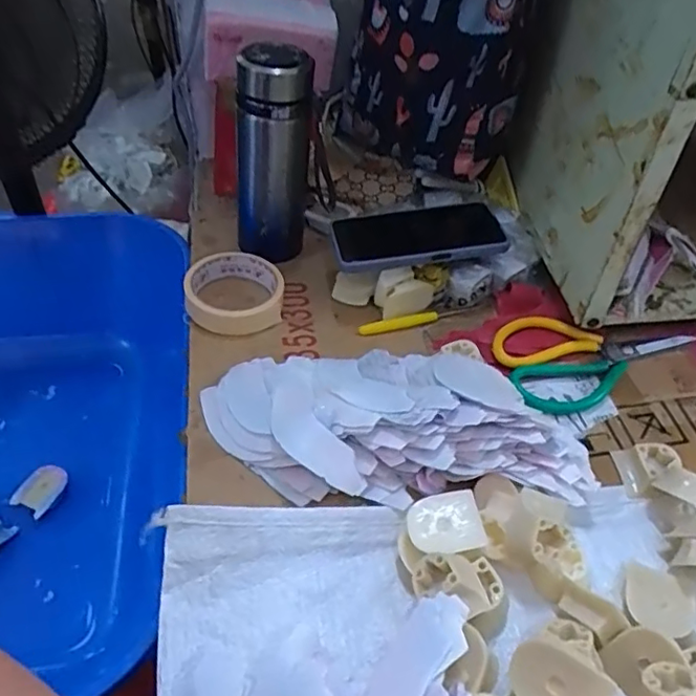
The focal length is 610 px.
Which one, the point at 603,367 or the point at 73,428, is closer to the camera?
the point at 603,367

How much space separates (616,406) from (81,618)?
55.5cm

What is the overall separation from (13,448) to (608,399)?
26.42 inches

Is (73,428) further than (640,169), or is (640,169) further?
(73,428)

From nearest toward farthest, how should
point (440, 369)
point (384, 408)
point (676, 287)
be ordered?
point (384, 408)
point (440, 369)
point (676, 287)

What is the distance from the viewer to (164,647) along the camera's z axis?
0.377m

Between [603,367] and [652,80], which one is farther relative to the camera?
[603,367]

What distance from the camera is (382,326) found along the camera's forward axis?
0.584 meters

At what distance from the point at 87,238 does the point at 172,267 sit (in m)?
0.111

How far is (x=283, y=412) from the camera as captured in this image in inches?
18.33

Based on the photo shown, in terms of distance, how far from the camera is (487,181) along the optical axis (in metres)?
0.699

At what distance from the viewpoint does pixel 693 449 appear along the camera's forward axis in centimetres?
50.1

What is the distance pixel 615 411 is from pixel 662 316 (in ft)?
0.334

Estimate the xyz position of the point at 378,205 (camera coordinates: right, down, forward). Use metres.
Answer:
(0.034, -0.158, 0.684)

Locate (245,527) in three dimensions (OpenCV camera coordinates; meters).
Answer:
(-0.070, 0.123, 0.419)

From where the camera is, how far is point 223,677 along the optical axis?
372 millimetres

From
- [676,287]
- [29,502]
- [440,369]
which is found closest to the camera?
[440,369]

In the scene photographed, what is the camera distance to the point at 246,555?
1.366 feet

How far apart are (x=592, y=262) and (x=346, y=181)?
28.7 cm

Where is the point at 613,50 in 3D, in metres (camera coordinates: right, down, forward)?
(0.202, -0.226, 0.466)

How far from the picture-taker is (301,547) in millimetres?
425

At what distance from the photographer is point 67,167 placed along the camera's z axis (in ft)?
4.000

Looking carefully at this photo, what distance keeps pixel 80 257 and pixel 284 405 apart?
458 millimetres
